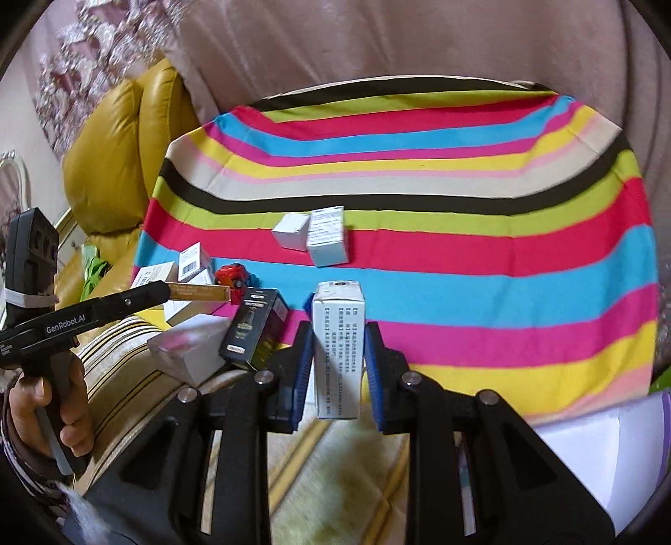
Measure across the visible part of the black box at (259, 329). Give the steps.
Real span: about 5.1 cm
Endpoints: (233, 318), (280, 338)
Span in pixels = sqrt((280 - 233)^2 + (338 - 318)^2) = 51 px
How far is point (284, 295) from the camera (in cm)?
30.1
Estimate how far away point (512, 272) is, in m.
0.24
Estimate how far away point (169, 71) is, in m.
0.39
